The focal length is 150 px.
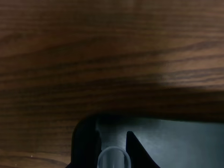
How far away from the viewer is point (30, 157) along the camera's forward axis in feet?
0.522

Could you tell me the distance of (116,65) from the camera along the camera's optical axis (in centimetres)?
15.0

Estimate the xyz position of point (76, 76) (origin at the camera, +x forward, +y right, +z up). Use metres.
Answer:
(0.153, -0.036, 0.008)

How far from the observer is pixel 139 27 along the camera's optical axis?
0.148 metres

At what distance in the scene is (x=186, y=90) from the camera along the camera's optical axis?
0.487 feet

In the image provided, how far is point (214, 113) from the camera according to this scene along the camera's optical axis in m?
0.148

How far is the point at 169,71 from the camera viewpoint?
5.85 inches

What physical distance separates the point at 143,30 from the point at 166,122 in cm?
9.3

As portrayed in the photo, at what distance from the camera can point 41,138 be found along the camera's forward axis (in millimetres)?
157

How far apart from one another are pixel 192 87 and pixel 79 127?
0.119 meters

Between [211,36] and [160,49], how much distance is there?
2.01 inches

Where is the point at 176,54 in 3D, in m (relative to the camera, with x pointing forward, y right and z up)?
(0.148, 0.063, 0.030)

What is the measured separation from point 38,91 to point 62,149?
0.065 metres

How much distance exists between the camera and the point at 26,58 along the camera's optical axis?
0.506ft

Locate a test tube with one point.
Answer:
(113, 158)
